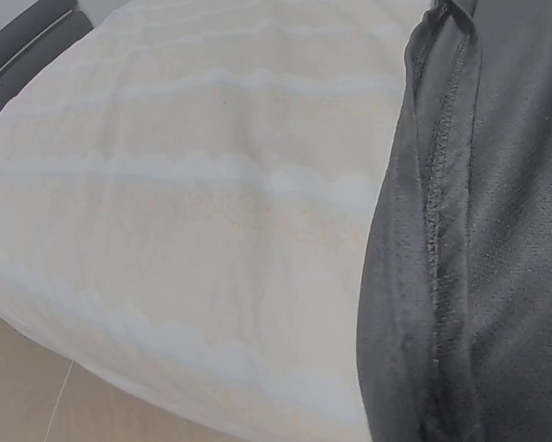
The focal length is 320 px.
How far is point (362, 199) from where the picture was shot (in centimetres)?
12.2

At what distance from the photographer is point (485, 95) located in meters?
0.134

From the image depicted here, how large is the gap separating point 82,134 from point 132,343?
0.173 metres

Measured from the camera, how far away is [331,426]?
0.300ft

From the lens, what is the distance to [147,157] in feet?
0.602

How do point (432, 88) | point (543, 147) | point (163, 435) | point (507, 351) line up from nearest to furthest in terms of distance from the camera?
point (507, 351) → point (543, 147) → point (432, 88) → point (163, 435)

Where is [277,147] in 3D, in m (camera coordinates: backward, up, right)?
(-0.155, 0.035, 0.000)

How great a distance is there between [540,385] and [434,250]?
0.185 ft

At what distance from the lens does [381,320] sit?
0.298ft

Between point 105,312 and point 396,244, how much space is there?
132 millimetres

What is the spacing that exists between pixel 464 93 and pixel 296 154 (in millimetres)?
86

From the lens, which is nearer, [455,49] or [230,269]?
[230,269]

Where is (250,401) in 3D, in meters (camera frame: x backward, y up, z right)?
(-0.107, -0.064, -0.012)

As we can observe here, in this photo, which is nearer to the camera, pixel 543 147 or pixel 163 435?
pixel 543 147

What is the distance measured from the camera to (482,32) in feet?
0.561

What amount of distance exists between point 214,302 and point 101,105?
21.7 centimetres

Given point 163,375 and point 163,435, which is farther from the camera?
point 163,435

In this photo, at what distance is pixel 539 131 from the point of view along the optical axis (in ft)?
0.370

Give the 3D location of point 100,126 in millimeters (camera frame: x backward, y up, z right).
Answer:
(-230, 70, -126)

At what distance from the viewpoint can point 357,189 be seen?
0.127m

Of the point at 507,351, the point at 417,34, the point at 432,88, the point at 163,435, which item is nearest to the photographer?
the point at 507,351

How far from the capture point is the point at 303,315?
106 mm

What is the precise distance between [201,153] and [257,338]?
0.100 metres
